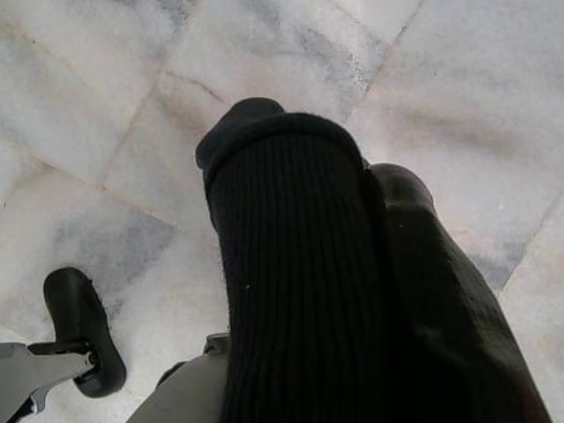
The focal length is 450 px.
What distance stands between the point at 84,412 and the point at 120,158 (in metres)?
0.37

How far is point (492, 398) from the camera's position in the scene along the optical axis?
0.264ft

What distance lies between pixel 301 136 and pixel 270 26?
62.6 cm

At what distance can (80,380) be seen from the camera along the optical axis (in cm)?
60.9

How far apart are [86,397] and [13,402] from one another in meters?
0.23

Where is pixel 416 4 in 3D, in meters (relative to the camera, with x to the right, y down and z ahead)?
(0.198, -0.302, 0.645)

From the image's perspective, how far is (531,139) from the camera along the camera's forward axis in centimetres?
64.3

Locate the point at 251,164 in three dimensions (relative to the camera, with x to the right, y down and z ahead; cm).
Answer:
(-0.5, -0.8, 7.5)

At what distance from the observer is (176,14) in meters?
0.65

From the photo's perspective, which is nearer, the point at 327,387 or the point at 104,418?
the point at 327,387

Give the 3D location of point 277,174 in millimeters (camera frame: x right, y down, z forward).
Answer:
(-1, -6, 72)

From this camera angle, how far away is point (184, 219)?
0.66 metres

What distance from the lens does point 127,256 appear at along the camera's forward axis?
66.0 cm

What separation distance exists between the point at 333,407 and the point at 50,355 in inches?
21.01

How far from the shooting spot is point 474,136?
0.64m

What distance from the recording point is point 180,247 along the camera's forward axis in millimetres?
657

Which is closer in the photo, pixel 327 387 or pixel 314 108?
pixel 327 387

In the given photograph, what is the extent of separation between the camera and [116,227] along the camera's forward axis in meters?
0.66

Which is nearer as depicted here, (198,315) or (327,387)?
(327,387)

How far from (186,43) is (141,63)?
0.235 feet

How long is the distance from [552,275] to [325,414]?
0.69 meters
